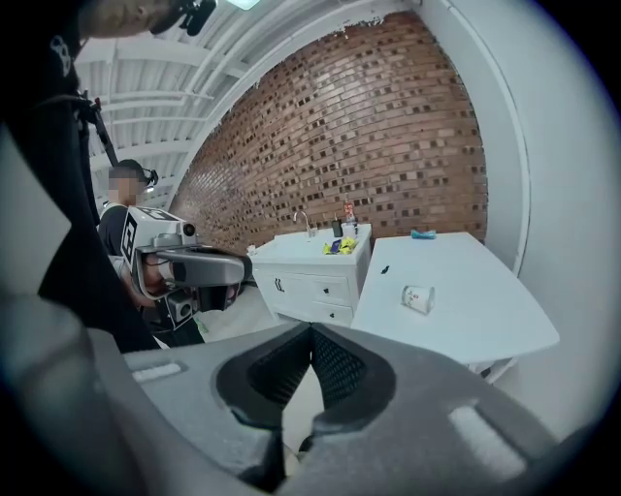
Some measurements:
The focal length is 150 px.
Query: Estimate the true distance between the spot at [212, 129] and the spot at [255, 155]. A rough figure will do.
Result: 106 centimeters
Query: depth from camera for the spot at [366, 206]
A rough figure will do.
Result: 102 centimeters
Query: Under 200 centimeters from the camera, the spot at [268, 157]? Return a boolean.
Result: true
